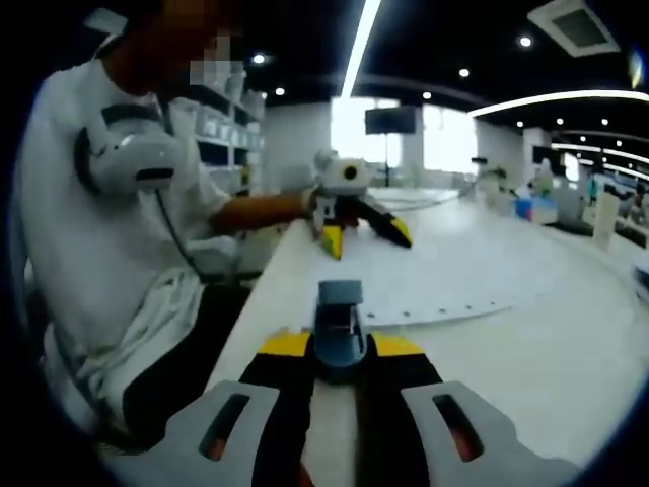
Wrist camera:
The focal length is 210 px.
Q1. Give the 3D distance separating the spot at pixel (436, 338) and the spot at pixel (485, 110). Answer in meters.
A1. 5.70 metres

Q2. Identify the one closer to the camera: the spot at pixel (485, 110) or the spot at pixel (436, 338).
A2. the spot at pixel (436, 338)

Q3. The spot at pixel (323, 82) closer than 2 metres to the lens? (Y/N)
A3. N

